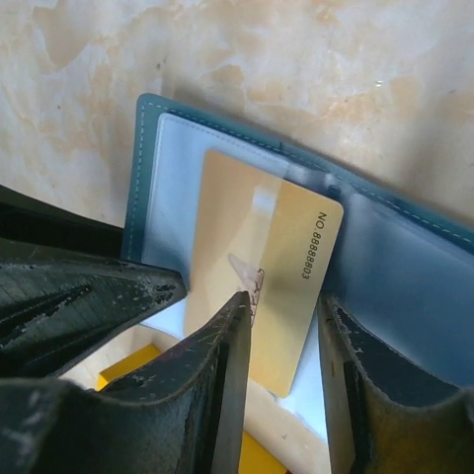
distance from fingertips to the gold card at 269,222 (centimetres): 3
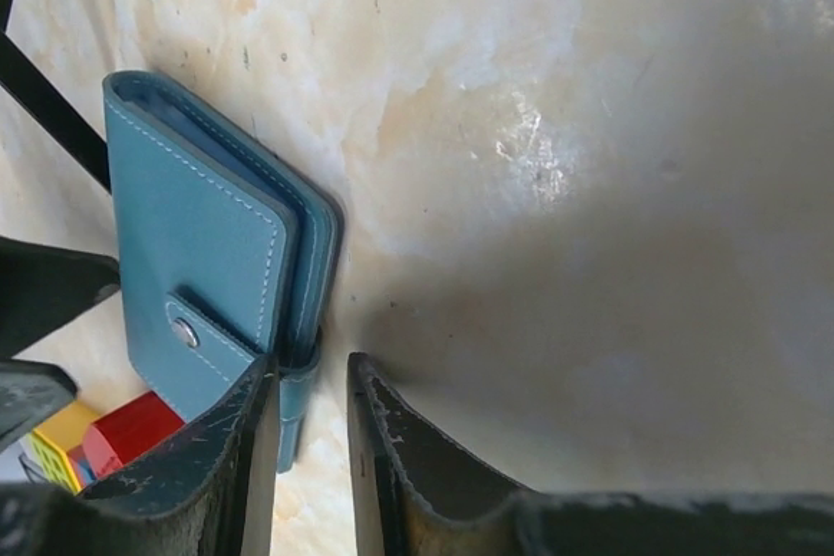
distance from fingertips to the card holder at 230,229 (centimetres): 4
